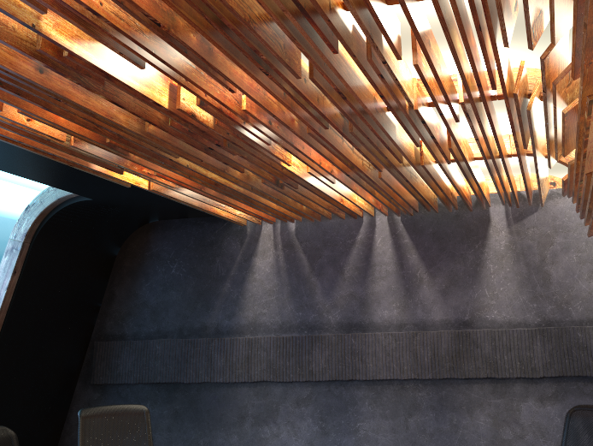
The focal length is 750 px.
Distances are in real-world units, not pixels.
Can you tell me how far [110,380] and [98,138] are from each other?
4581 millimetres

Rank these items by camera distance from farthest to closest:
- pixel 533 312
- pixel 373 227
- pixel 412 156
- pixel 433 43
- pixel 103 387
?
pixel 103 387 → pixel 373 227 → pixel 533 312 → pixel 412 156 → pixel 433 43

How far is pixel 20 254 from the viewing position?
25.3ft

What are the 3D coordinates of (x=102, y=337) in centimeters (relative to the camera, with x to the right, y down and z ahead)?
(-221, 126, 913)

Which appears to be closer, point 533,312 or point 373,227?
point 533,312

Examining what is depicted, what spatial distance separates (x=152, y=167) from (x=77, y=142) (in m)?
0.80

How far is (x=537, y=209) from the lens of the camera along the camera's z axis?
7.73 metres

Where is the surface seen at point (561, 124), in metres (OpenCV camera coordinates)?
(1.64, -0.59, 4.55)

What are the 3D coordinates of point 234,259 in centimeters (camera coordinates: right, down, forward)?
(-69, 39, 874)

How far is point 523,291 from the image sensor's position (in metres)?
7.68

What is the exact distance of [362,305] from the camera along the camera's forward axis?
819 centimetres

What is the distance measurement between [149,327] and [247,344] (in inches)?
48.1

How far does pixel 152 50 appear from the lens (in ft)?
11.5

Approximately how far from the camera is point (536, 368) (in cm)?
753

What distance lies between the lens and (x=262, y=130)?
16.0 feet

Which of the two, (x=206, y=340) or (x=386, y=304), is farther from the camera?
(x=206, y=340)

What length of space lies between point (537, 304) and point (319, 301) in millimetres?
2248

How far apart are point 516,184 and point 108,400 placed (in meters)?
5.07

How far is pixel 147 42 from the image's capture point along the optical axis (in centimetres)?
347

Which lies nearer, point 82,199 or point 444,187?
point 444,187

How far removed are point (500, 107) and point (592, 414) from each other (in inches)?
110

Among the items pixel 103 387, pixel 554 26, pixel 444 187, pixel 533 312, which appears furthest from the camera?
pixel 103 387

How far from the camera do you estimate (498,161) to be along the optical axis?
6191 millimetres
